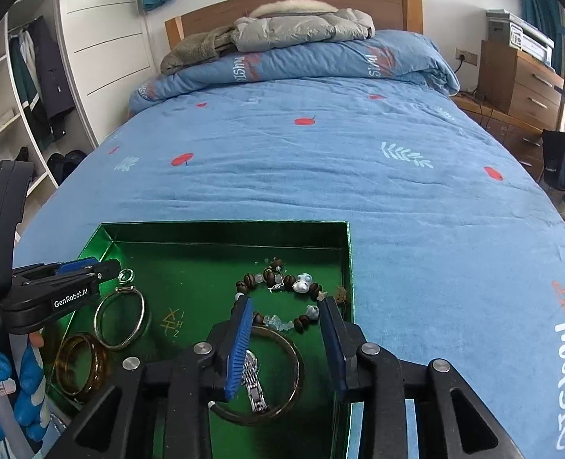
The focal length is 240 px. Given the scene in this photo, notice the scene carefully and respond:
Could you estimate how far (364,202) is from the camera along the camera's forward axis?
0.269m

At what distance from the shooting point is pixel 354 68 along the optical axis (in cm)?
77.1

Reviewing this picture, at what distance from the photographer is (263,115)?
1.724 feet

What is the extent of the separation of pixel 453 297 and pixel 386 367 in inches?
6.24

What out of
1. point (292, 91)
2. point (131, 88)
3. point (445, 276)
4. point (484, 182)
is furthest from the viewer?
point (131, 88)

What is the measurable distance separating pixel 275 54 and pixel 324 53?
19.6cm

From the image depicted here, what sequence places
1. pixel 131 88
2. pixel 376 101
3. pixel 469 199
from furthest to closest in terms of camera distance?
pixel 131 88, pixel 376 101, pixel 469 199

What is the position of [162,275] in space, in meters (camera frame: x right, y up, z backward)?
(-0.122, -0.046, -0.220)

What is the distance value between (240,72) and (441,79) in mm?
857

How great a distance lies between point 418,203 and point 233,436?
0.985 ft

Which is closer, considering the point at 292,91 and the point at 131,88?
the point at 292,91

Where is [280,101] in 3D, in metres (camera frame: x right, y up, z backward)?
(-0.007, 0.349, -0.591)

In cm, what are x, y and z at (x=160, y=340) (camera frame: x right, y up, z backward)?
(-10.5, -9.3, -17.1)

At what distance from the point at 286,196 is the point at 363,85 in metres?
0.666

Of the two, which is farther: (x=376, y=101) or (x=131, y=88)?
(x=131, y=88)

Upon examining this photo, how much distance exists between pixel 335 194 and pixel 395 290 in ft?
0.461

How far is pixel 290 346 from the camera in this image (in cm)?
14.9

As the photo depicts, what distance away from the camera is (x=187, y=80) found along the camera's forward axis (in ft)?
2.918

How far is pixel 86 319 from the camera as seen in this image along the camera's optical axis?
0.613 ft

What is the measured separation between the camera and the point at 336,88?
667 millimetres

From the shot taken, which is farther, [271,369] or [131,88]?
[131,88]

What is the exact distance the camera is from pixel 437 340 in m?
0.146

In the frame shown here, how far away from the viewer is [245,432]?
118mm
